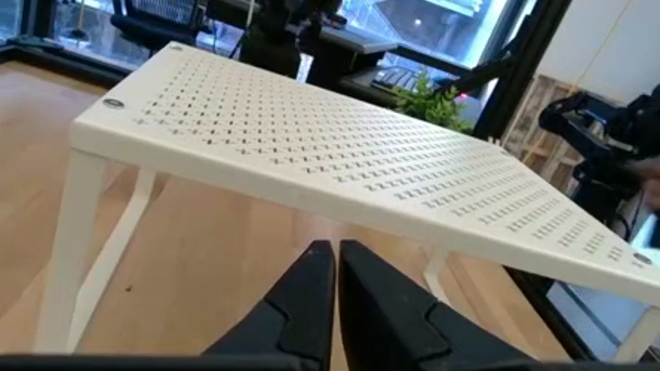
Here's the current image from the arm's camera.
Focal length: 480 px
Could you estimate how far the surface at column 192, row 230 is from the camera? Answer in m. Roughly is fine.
0.45 m, roughly.

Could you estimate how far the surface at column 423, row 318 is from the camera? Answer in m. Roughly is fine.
0.07 m, roughly.

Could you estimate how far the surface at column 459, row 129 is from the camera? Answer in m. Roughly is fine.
0.71 m, roughly.

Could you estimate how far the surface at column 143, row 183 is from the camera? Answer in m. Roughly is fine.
0.46 m, roughly.

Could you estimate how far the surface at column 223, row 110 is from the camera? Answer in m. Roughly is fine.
0.28 m, roughly.

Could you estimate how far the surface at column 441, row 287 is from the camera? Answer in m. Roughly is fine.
0.53 m, roughly.

